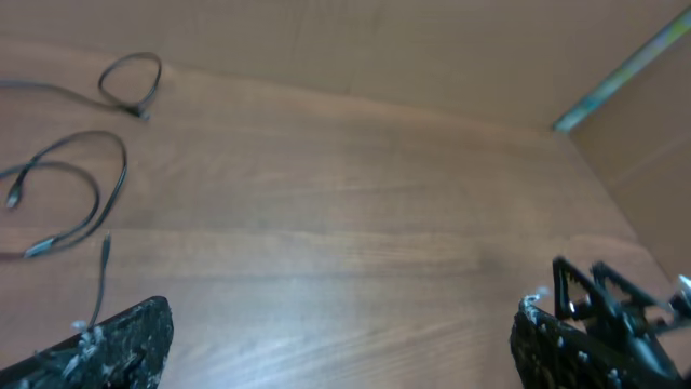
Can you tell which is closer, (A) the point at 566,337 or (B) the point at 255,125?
(A) the point at 566,337

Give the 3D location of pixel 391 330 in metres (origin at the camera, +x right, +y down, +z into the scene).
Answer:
(0.068, 0.204, 0.529)

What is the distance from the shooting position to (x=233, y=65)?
2.368ft

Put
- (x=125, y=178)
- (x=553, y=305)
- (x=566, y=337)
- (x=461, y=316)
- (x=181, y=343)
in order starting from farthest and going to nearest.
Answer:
1. (x=553, y=305)
2. (x=461, y=316)
3. (x=125, y=178)
4. (x=181, y=343)
5. (x=566, y=337)

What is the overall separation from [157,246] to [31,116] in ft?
0.966

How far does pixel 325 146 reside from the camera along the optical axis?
0.703 metres

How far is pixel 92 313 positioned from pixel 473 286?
22.56 inches

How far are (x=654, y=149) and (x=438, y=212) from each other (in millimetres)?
629

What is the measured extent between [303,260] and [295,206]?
99mm

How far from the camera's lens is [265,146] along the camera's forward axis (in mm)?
651

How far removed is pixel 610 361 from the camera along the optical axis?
6.3 centimetres

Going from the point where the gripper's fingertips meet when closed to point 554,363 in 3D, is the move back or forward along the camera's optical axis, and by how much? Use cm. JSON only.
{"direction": "back", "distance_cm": 1.8}

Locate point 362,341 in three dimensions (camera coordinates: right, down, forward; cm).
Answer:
(2.3, 21.2, 50.5)

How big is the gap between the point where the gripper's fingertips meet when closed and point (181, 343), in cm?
41.7

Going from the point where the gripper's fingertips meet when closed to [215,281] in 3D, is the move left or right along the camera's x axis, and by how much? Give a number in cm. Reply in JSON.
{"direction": "left", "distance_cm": 18.0}

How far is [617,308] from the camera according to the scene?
0.397 m

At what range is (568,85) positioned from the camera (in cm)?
92.8

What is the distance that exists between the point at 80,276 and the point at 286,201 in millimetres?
297

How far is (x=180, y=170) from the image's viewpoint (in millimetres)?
563

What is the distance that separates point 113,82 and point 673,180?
4.032 feet

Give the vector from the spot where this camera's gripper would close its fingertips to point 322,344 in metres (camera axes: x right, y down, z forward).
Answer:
(-0.033, 0.172, 0.389)

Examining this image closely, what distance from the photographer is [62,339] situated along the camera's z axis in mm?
391

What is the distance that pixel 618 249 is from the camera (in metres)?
0.836

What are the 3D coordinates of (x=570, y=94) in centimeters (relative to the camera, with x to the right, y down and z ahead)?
(61.7, -27.7, 95.7)

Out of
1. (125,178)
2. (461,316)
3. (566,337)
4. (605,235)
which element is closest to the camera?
(566,337)

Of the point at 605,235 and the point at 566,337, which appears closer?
the point at 566,337

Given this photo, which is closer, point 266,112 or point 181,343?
point 181,343
